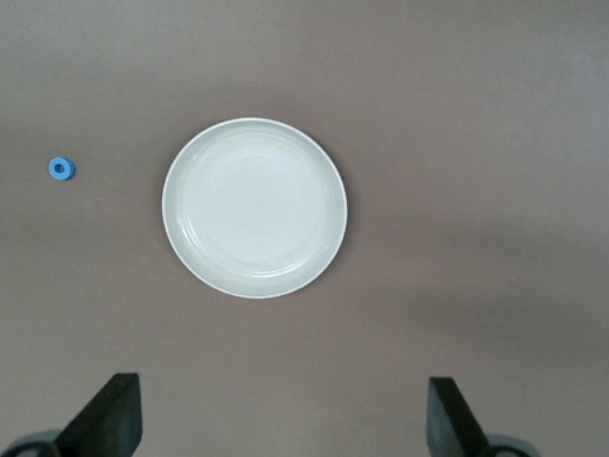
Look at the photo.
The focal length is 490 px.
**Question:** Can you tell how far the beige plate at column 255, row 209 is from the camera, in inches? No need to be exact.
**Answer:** 22in

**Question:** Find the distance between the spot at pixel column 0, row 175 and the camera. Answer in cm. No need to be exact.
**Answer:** 56cm

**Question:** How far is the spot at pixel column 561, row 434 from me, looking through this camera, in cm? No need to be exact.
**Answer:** 61cm

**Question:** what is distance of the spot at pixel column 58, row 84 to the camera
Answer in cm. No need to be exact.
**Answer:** 53cm

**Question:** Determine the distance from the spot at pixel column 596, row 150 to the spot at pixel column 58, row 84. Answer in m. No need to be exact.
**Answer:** 0.59m

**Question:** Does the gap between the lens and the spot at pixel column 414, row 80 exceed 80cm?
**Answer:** nope

